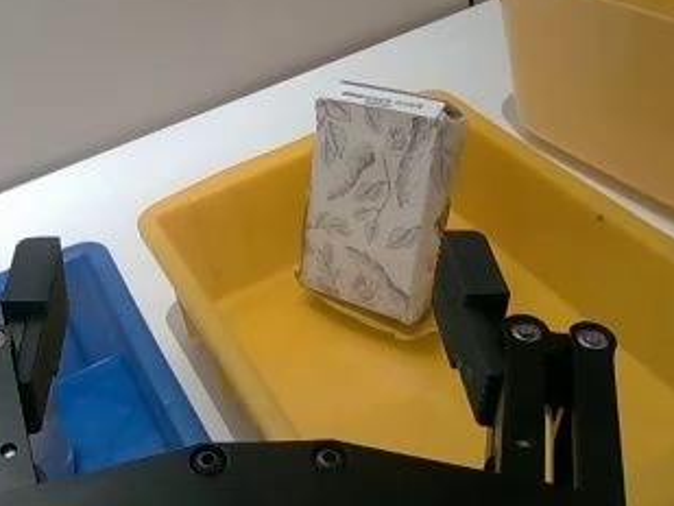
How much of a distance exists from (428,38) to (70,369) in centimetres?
40.8

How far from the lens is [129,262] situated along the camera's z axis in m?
0.500

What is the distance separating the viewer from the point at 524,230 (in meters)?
0.434

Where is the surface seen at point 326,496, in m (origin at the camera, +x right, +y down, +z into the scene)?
(-0.002, 0.033, 0.122)

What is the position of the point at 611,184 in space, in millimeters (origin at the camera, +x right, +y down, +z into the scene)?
(152, -40, 503)

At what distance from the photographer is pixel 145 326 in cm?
35.6

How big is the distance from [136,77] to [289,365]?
0.276 metres

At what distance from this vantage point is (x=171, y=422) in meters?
0.324

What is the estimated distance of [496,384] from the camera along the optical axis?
161 millimetres

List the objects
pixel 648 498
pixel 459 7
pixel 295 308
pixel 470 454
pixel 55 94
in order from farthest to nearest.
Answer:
1. pixel 459 7
2. pixel 55 94
3. pixel 295 308
4. pixel 470 454
5. pixel 648 498

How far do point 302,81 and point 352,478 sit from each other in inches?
22.18

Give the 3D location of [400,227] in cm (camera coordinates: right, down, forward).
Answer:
(2.7, -1.2, 38.9)

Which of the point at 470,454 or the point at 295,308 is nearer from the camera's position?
the point at 470,454

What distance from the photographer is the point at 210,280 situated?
0.444 m

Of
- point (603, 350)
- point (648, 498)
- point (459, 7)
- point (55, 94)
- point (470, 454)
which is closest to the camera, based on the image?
point (603, 350)

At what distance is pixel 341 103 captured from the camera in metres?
0.383

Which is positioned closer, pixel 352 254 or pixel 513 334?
pixel 513 334

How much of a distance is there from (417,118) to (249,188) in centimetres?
10.7

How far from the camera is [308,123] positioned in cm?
61.6

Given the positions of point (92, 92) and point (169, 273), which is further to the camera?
point (92, 92)

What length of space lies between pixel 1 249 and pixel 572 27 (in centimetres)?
35.9

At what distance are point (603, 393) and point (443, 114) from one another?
0.717 feet

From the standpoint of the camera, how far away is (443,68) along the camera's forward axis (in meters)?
0.653
